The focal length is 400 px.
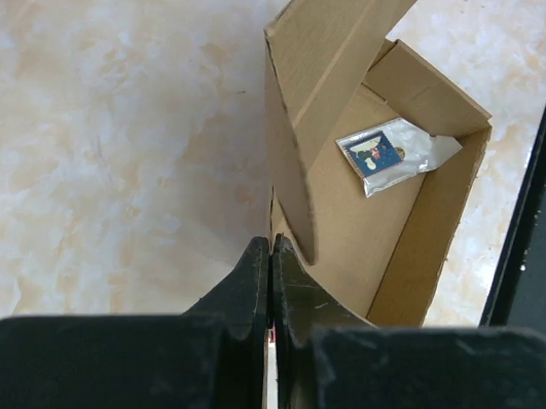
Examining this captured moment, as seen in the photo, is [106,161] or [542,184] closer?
[106,161]

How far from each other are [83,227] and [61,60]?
122 mm

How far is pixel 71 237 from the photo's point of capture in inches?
10.43

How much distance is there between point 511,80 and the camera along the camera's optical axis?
0.357m

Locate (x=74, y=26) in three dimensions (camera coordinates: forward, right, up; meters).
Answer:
(0.287, -0.145, 0.131)

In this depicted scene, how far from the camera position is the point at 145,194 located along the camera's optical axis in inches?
10.98

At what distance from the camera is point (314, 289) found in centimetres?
9.5

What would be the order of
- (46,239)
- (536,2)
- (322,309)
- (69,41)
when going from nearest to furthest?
(322,309) < (46,239) < (69,41) < (536,2)

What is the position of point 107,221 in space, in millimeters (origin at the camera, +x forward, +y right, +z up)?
(271, -112, -12)

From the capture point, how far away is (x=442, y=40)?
349 mm

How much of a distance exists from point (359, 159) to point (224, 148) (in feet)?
0.326

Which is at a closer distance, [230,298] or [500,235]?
[230,298]

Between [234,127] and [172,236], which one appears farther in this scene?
[234,127]

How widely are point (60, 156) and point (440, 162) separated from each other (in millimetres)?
278

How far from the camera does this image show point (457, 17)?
0.356 m

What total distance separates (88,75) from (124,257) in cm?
13.3

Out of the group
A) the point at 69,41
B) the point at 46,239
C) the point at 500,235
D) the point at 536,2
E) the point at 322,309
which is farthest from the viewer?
the point at 536,2

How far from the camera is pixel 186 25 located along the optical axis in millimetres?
304

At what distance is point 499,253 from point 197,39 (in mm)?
295

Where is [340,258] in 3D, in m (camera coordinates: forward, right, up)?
(0.281, 0.047, -0.038)

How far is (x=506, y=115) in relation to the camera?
0.350m

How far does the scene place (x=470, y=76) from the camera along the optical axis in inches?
13.73
